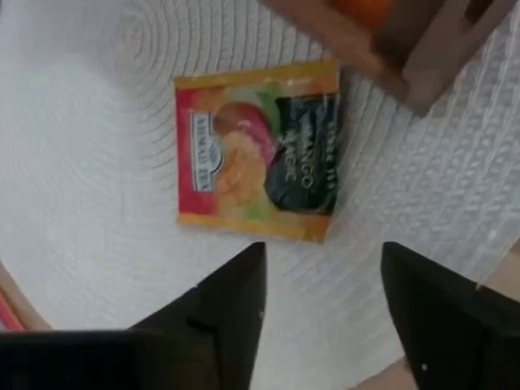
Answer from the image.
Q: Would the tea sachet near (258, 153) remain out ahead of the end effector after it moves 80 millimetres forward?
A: no
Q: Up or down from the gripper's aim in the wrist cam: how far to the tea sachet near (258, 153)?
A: up 23 millimetres
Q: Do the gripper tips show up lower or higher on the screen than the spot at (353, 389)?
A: higher
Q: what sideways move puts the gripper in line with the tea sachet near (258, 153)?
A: left 26 millimetres
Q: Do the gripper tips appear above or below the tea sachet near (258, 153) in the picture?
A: below
